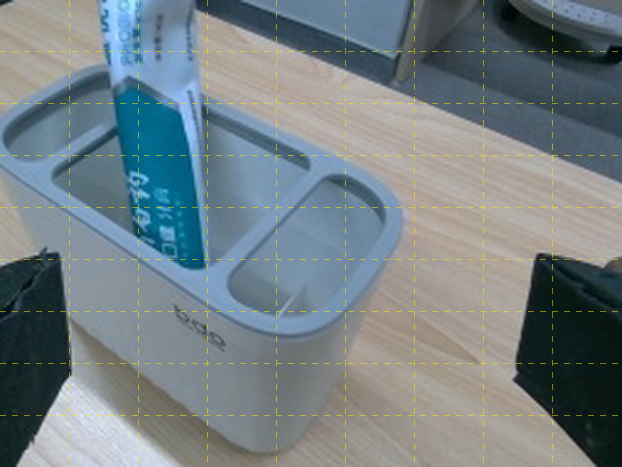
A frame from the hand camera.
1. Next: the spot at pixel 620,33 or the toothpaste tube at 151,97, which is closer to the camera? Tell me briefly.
It's the toothpaste tube at 151,97.
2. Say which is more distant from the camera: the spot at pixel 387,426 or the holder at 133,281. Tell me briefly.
the spot at pixel 387,426
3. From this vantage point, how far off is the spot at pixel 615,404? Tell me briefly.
Close to 7.9 cm.
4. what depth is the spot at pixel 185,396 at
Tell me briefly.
Estimated at 22.4 cm.
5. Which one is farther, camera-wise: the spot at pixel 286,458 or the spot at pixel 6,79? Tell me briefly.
That would be the spot at pixel 6,79.
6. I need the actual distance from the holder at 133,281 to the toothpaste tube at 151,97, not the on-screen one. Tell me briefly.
It comes to 6.6 cm.
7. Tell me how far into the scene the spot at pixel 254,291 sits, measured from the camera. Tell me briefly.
26.7 cm from the camera.
